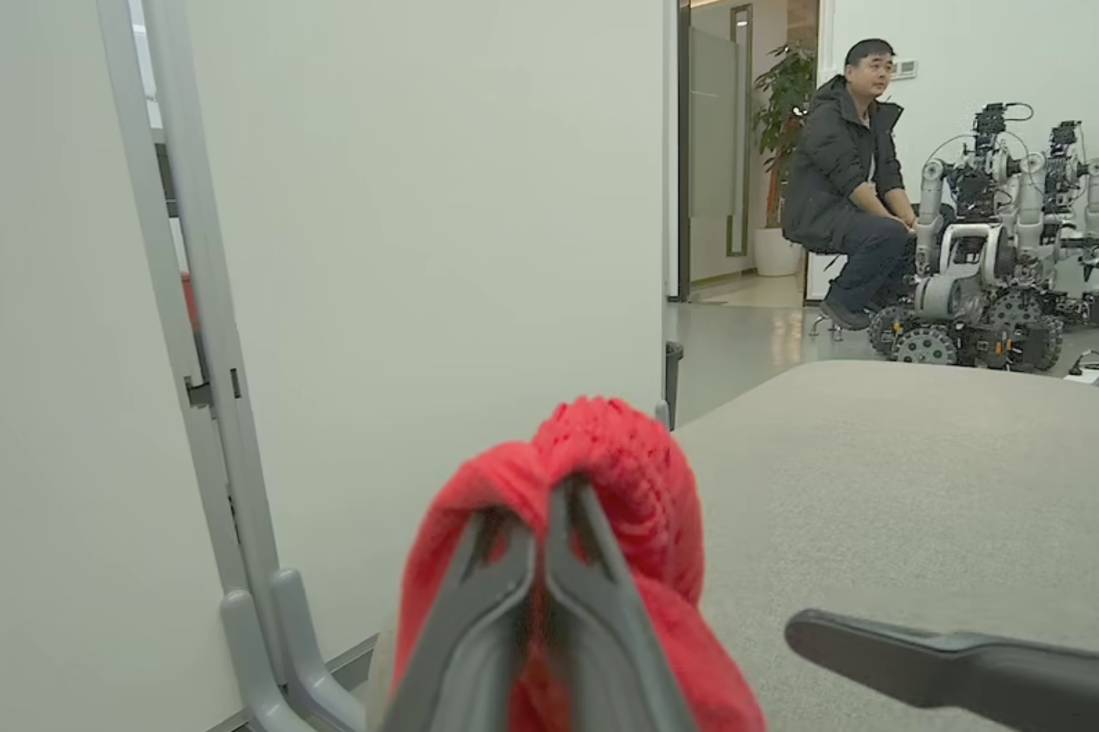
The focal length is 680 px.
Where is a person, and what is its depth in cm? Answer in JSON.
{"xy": [846, 176], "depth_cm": 289.5}
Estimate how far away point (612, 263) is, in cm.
131.9
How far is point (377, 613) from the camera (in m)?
0.98
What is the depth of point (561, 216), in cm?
117.6
